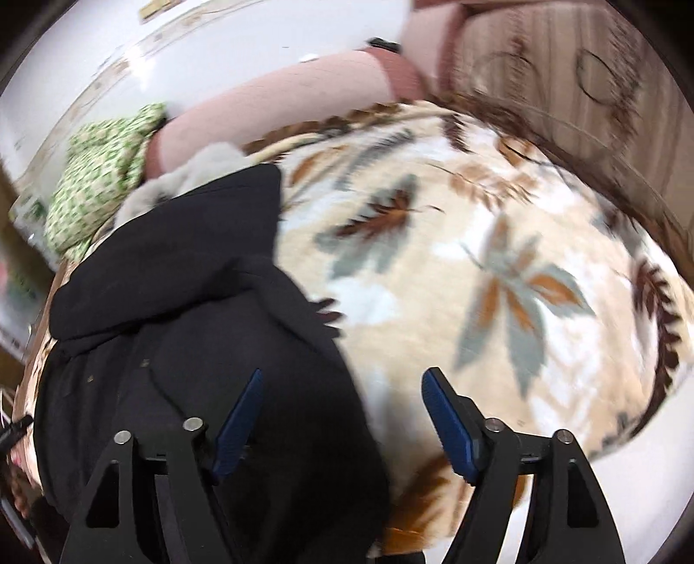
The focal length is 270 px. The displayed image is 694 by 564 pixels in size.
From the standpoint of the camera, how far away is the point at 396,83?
493mm

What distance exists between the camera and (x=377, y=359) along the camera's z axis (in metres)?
0.181

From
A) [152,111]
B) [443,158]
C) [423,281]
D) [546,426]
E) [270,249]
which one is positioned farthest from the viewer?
[152,111]

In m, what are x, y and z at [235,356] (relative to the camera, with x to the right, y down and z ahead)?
(-0.072, 0.039, 0.167)

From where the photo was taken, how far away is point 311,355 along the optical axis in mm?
158

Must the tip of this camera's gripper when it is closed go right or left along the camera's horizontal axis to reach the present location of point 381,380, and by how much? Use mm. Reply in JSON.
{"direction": "right", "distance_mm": 24}

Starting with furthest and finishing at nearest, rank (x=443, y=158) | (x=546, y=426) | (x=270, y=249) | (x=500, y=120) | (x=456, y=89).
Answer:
(x=456, y=89)
(x=500, y=120)
(x=443, y=158)
(x=270, y=249)
(x=546, y=426)

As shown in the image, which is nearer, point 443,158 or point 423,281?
point 423,281

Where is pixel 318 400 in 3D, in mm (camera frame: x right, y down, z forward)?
(-13, 56, 139)

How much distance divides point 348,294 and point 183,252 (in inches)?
6.61

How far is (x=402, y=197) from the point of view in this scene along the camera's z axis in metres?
0.293

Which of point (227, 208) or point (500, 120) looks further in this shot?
point (500, 120)

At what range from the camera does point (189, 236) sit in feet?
0.761

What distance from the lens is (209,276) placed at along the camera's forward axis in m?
0.236

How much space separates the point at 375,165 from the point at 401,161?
0.129 ft

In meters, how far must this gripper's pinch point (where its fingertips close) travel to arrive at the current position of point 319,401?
0.026

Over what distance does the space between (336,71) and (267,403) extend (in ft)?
2.321

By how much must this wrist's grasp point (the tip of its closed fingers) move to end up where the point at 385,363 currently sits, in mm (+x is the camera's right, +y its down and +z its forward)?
(28, 7, 49)

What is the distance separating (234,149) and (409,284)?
1.244ft

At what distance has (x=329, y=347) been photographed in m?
0.162

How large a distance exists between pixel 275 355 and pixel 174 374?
0.096 m

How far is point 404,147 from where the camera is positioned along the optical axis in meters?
0.383

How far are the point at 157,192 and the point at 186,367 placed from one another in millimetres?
432

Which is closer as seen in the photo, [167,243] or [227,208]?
[167,243]

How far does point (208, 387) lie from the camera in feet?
0.509

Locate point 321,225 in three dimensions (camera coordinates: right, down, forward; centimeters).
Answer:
(-2.5, -8.6, 30.4)

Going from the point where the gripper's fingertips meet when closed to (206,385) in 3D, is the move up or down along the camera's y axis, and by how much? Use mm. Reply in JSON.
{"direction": "down", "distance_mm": 22}
